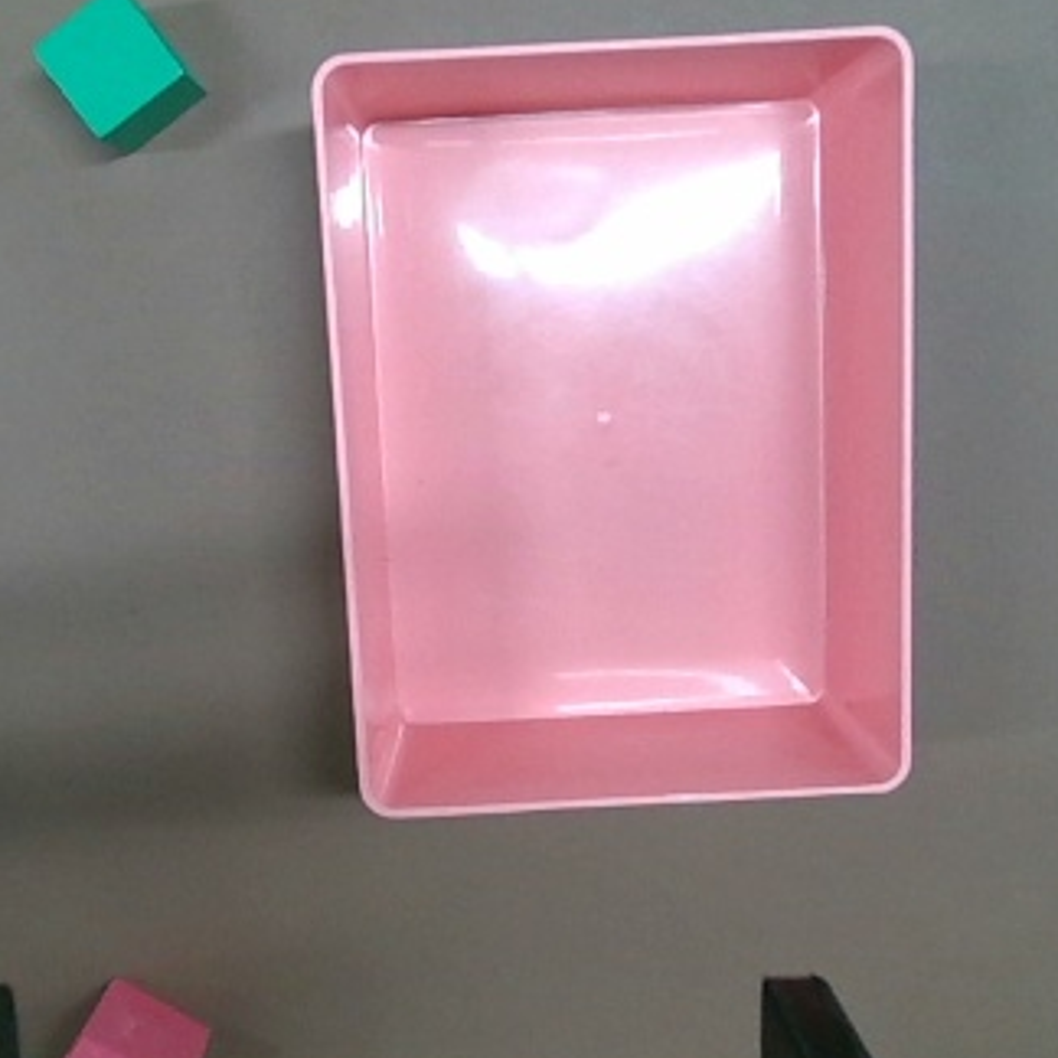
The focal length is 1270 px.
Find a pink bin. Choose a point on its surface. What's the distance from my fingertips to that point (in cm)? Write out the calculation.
Where the fingertips would meet: pixel (391, 997), depth ≈ 16.4 cm
Pink bin: pixel (615, 262), depth ≈ 61.1 cm
Forward = object depth − fingertip depth = 61.1 − 16.4 = 44.7 cm
Right of the fingertips ≈ 7.9 cm
Down from the fingertips ≈ -19.2 cm
Straight-line distance = √(forward² + right² + down²) = √(44.7² + 7.9² + (-19.2)²) = 49.3 cm
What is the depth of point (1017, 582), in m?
0.637
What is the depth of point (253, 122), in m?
0.601
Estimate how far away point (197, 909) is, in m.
0.671
